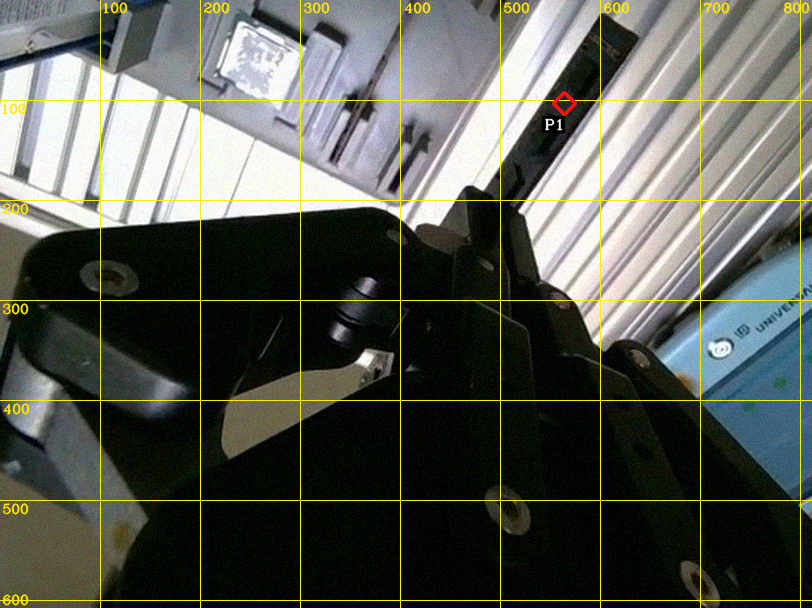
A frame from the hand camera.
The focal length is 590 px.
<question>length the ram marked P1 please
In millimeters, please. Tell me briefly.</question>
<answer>50 mm or so.</answer>
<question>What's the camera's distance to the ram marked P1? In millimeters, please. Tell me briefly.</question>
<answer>It's roughly 135 mm from the lens.</answer>
